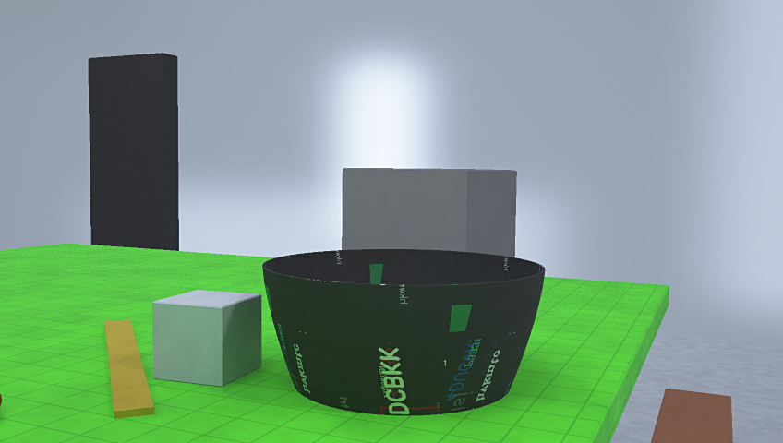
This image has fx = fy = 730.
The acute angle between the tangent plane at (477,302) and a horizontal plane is 82 degrees.
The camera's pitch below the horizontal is 4 degrees.
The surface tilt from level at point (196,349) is 90 degrees.
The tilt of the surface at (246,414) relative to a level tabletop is 0 degrees.
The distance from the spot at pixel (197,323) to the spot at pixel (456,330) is 19.1cm.
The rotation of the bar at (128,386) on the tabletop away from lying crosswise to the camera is 68 degrees.
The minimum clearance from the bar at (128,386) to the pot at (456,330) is 8.9cm.
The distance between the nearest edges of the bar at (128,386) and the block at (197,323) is 0.5cm.
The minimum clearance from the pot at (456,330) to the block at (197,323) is 1.6cm.
